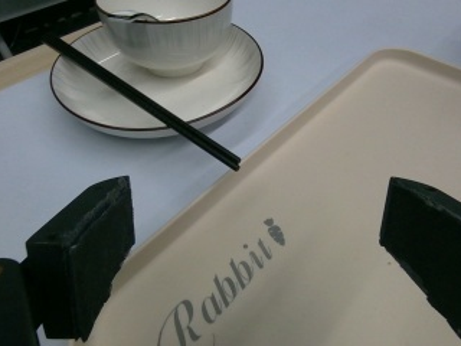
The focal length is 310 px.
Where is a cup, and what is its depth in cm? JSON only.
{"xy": [170, 42], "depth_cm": 24.0}
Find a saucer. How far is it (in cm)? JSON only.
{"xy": [202, 95], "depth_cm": 28.2}
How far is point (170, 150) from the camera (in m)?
0.251
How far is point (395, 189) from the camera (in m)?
0.088
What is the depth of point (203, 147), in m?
0.208
